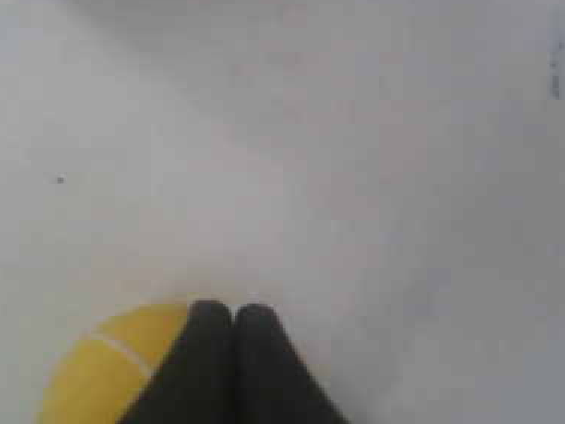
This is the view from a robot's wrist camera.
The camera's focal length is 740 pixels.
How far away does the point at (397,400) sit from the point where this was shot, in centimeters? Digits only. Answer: 21.5
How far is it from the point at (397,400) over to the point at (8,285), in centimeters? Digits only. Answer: 11.2
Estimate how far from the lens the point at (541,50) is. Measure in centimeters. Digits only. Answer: 21.5
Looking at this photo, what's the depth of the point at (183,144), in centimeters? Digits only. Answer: 19.6
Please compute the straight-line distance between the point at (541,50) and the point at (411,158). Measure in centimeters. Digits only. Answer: 4.9
